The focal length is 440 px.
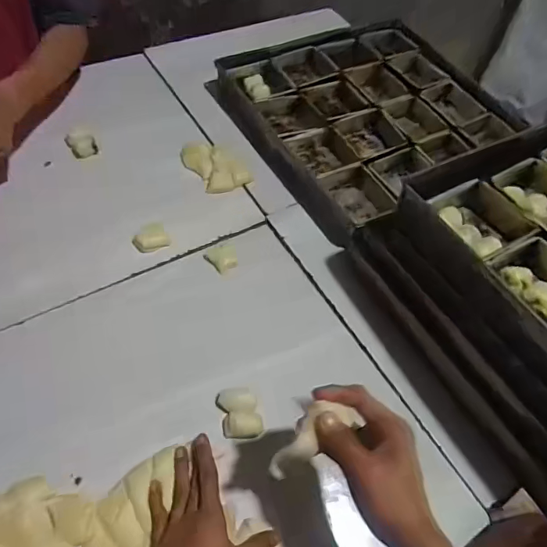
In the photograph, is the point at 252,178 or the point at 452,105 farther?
the point at 452,105

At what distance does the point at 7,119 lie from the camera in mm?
611

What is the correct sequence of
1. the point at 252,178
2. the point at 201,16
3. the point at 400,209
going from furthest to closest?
the point at 201,16 → the point at 252,178 → the point at 400,209

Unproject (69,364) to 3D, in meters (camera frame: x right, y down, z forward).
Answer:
(-0.266, 0.119, 0.570)

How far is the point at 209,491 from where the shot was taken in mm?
446

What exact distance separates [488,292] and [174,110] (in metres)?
0.626

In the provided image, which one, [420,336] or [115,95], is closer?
[420,336]

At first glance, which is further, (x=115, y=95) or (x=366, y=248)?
(x=115, y=95)

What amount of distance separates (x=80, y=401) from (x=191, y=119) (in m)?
0.517

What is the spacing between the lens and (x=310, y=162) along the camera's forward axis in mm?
786

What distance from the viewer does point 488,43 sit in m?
2.223

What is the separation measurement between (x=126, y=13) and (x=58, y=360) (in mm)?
949

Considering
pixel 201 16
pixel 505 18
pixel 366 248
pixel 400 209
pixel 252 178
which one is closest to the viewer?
pixel 400 209

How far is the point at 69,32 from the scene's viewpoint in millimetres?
737

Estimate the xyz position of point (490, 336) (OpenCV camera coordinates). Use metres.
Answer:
(0.236, 0.068, 0.475)

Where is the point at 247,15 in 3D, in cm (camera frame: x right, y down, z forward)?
(-8.5, -84.3, 142.6)

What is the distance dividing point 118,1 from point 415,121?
0.794m

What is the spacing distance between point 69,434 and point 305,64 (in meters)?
0.831

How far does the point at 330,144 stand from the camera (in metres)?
0.790

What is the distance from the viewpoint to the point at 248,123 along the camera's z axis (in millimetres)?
784

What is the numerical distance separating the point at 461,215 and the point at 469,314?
0.125m

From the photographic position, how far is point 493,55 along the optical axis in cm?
221.5

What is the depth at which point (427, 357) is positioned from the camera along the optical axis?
58.4 centimetres
